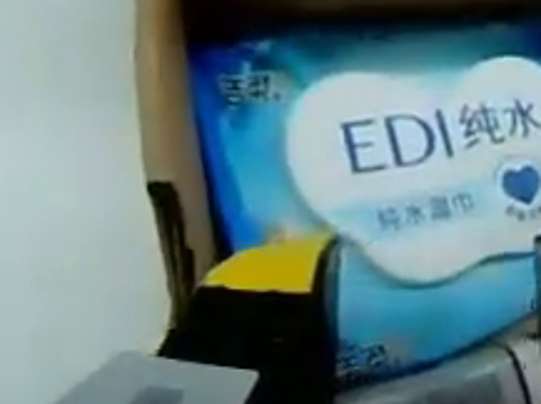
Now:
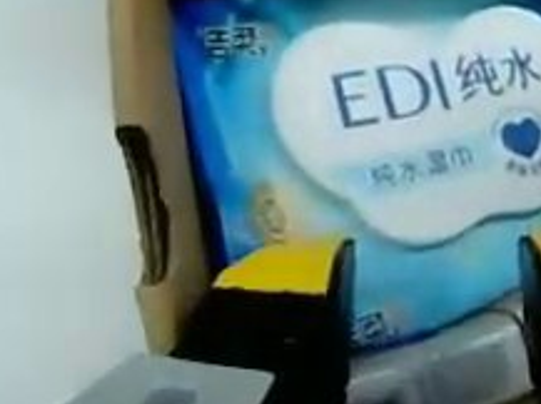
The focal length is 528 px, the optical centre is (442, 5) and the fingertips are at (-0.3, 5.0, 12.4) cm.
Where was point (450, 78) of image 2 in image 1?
[453, 127]
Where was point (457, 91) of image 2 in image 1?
[460, 139]
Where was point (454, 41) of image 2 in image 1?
[459, 91]
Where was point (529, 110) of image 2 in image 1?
[529, 158]
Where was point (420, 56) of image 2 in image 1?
[425, 105]
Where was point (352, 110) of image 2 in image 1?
[361, 157]
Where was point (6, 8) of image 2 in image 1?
[22, 38]
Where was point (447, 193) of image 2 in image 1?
[449, 236]
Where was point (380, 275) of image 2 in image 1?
[383, 311]
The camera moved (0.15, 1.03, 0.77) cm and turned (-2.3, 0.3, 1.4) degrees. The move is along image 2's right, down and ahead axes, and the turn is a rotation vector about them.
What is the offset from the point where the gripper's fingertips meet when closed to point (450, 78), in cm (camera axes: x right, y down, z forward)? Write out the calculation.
Match in image 1: (453, 127)
Lens distortion: small
Corrected for the turn = (453, 127) rotated by (2.3, -0.3, -1.4) degrees = (453, 105)
Disparity in y = 105 - 78 = 27 px
Pixels from centre = 105 - 5 = 100 px
Depth = (focal length * move down - pixels from centre * move ahead) / disparity = (528 * 1.03 - 100 * 0.77) / 27 = (543.84 - 77) / 27 = 466.84 / 27 = 17.3 cm
Right of the camera = (x - centre x) * depth / focal length = (450 - 442) * 17.3 / 528 = 0.3 cm
Down from the camera = (y - centre y) * depth / focal length = (78 - 5) * 17.3 / 528 = 2.4 cm
From the fingertips = (right, down, depth) - fingertips = (0.3, 2.4, 17.3) - (-0.3, 5.0, 12.4) = (0.6, -2.6, 4.9) cm
Between the fingers? no
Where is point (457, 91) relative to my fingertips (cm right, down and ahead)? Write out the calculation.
Match in image 1: (460, 139)
Lens distortion: too large to triangulate
Depth ≈ 16.6 cm
Right of the camera = (x - centre x) * depth / focal length = (457 - 442) * 16.6 / 528 = 0.5 cm
Down from the camera = (y - centre y) * depth / focal length = (91 - 5) * 16.6 / 528 = 2.7 cm
From the fingertips = (right, down, depth) - fingertips = (0.5, 2.7, 16.6) - (-0.3, 5.0, 12.4) = (0.8, -2.3, 4.2) cm
Between the fingers? no
